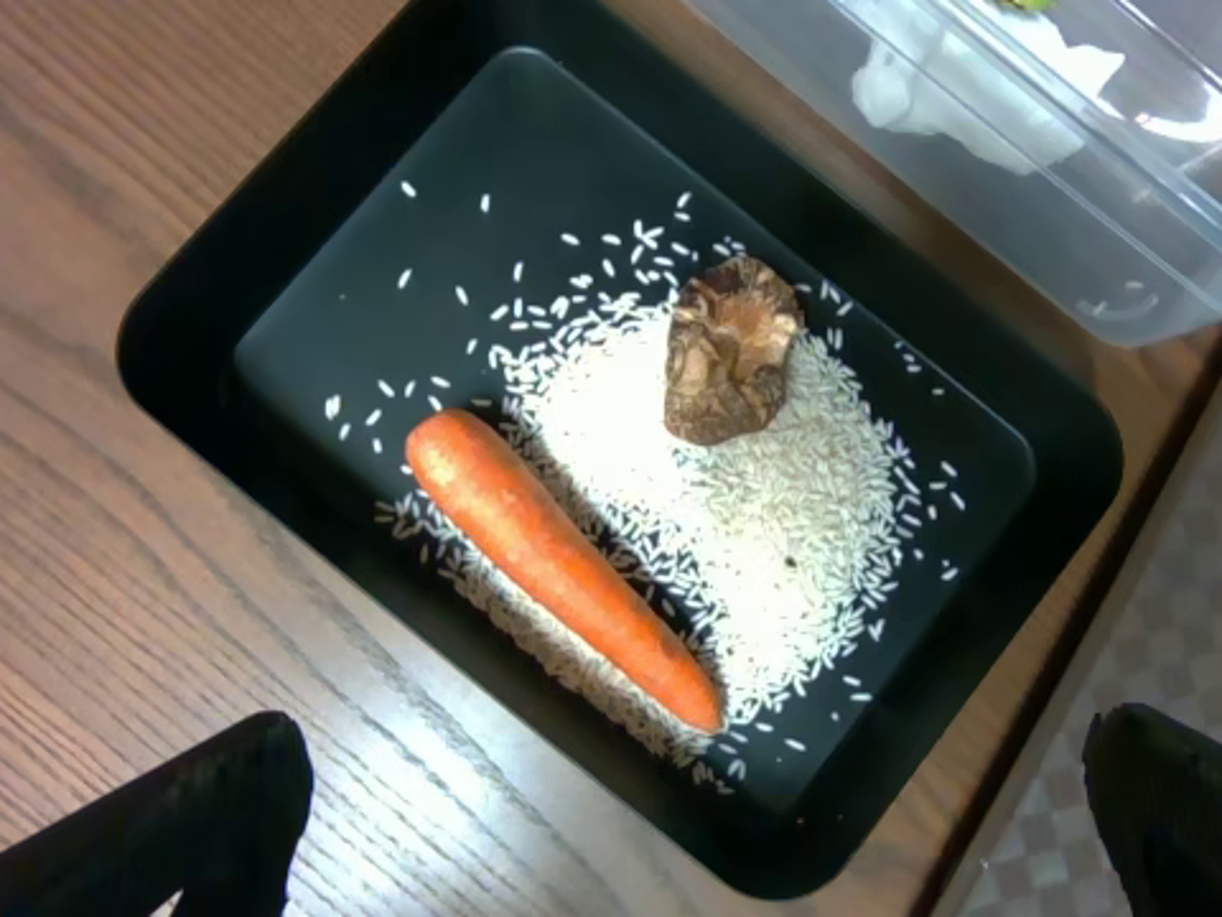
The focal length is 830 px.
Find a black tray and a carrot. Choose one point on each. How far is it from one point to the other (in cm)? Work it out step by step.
Black tray: at (589, 136), depth ≈ 29.6 cm
Carrot: at (477, 480), depth ≈ 25.3 cm
Offset in the image plane ≈ 12.6 cm
Depth offset = 29.6 - 25.3 = 4.3 cm
Total distance = √(offset in the image plane² + depth offset²) = √(12.6² + 4.3²) = 13.3 cm
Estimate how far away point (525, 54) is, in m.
0.298
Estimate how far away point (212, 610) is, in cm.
27.6
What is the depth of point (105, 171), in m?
0.286
